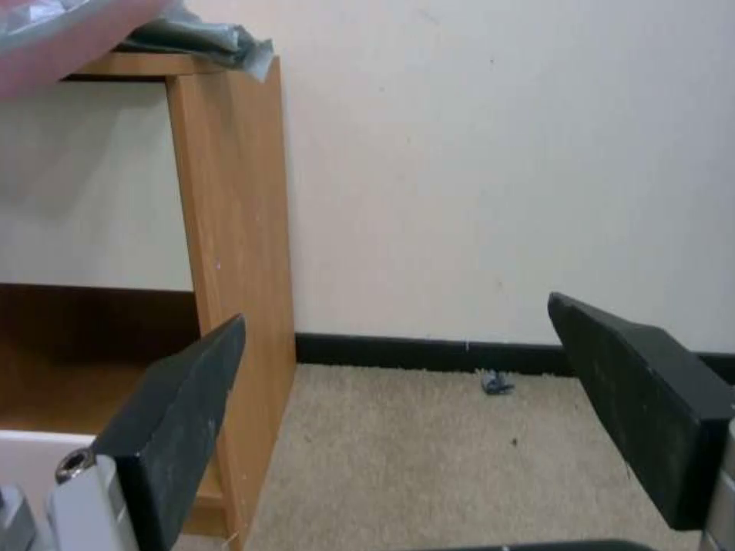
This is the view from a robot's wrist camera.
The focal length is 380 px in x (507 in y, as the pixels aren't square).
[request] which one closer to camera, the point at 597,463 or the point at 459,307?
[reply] the point at 597,463
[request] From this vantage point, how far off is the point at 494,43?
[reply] 61 centimeters
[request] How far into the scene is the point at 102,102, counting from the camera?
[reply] 32 centimeters
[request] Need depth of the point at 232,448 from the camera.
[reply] 47 centimeters
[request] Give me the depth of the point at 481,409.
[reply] 70 centimeters
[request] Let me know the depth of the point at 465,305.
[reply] 75 centimeters
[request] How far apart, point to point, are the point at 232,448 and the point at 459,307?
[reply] 47 centimeters
